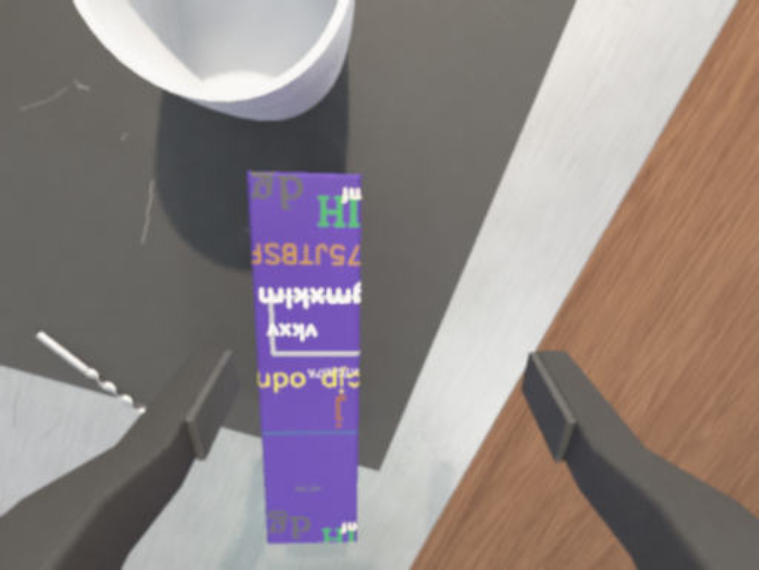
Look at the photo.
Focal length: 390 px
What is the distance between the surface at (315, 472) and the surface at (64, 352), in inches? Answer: approx. 5.0 in
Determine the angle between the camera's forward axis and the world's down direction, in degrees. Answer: approx. 14 deg
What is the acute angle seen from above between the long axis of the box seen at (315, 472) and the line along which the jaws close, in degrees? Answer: approx. 89 deg
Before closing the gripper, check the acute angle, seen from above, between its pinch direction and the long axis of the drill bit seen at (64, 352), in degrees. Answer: approx. 46 deg
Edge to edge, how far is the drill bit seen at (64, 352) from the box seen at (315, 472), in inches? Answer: approx. 2.6 in
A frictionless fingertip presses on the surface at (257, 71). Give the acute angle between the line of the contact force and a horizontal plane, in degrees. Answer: approx. 90 deg
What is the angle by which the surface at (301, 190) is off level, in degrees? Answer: approx. 0 deg
